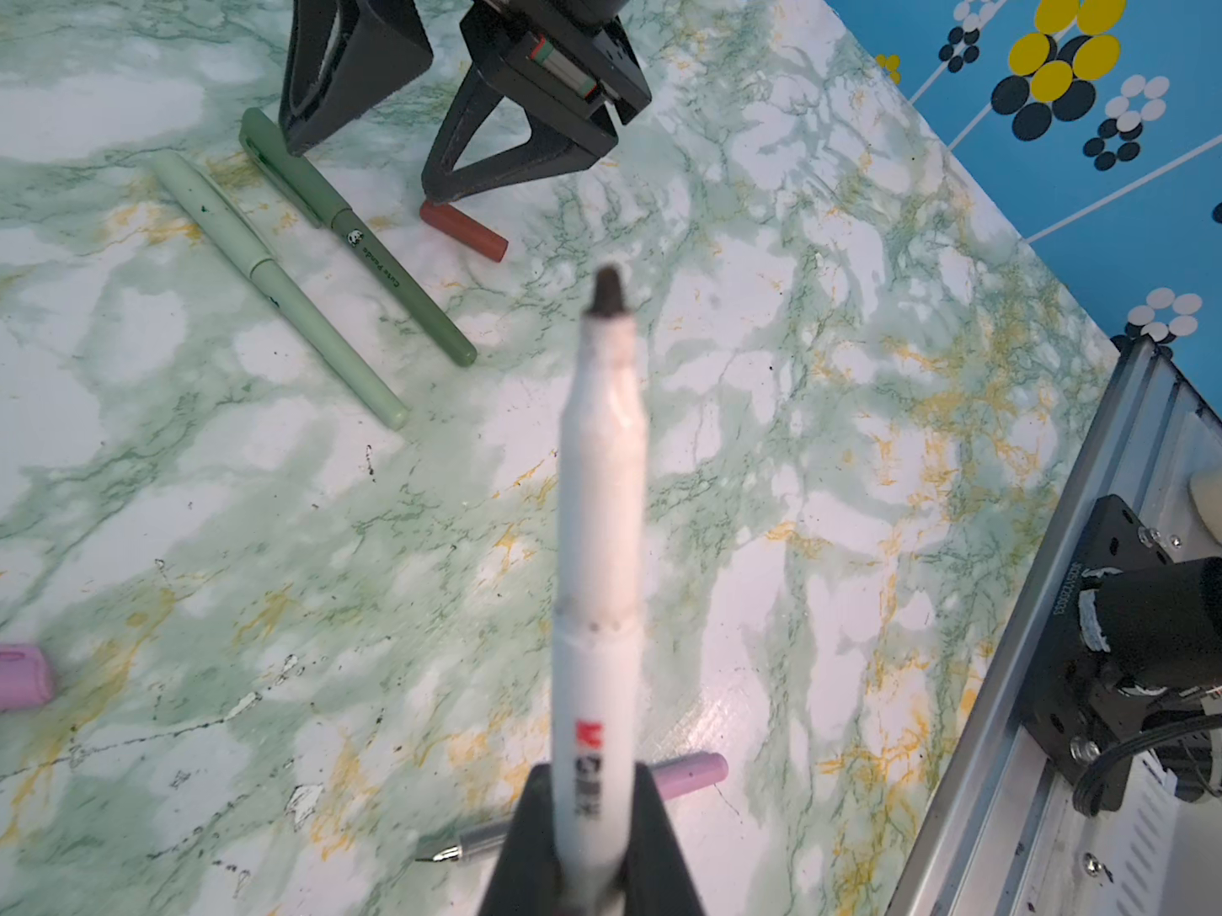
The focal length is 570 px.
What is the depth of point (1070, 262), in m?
0.523
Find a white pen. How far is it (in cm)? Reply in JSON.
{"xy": [605, 418], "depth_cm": 5.7}
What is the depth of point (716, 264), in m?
0.337
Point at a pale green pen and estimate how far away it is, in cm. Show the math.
Pixel: (194, 191)
Opposite edges: (161, 151), (399, 427)
Size in the image = sqrt((399 - 161)^2 + (427 - 151)^2) = 364 px
Real size: about 13.8 cm
Depth = focal length * real size / size in the image = 570 * 13.8 / 364 = 21.6 cm
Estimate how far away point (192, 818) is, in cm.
17.2
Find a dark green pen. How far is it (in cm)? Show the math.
Pixel: (290, 173)
Opposite edges: (241, 120), (468, 364)
Size in the image = sqrt((468 - 241)^2 + (364 - 120)^2) = 333 px
Real size: about 13.7 cm
Depth = focal length * real size / size in the image = 570 * 13.7 / 333 = 23.5 cm
